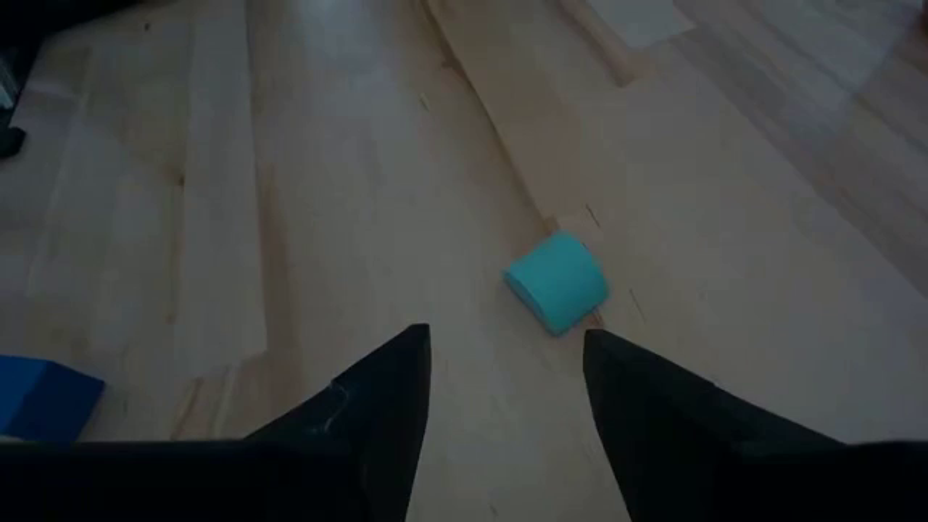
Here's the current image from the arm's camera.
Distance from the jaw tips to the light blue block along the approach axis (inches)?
about 3.0 inches
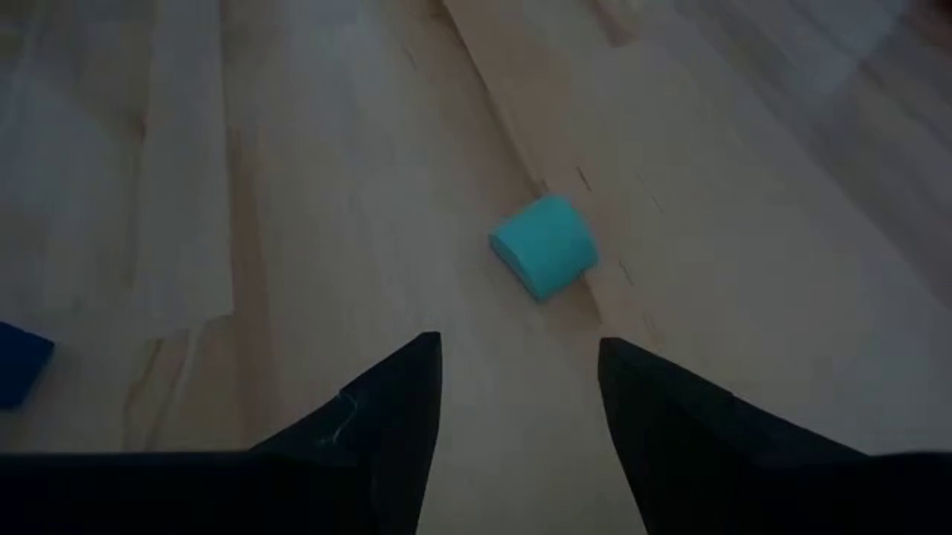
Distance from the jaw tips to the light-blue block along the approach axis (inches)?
about 3.0 inches
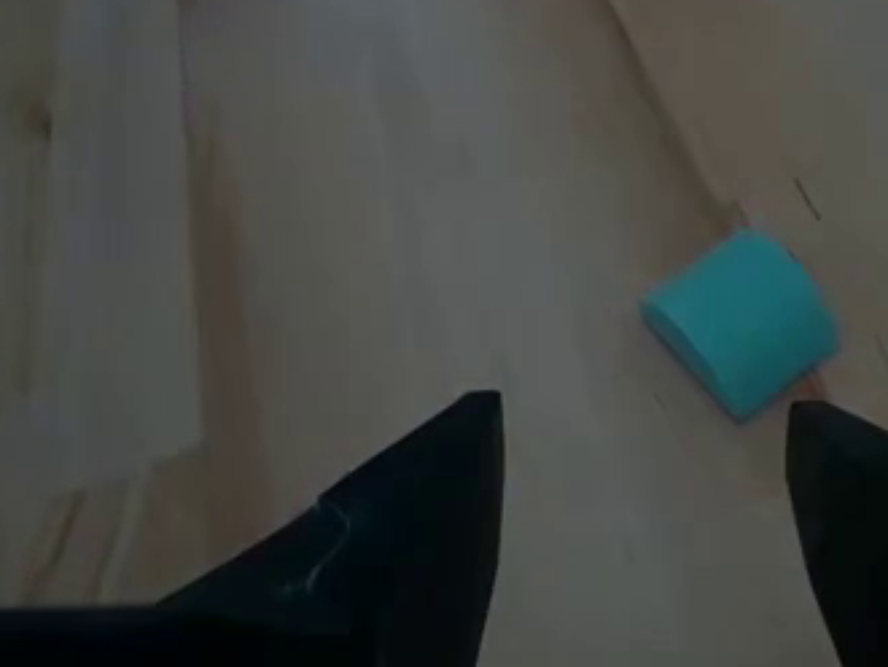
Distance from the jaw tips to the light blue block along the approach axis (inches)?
about 3.0 inches
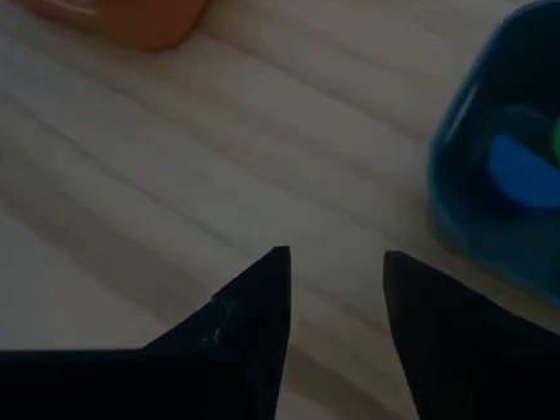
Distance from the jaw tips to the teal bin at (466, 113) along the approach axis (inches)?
about 2.6 inches
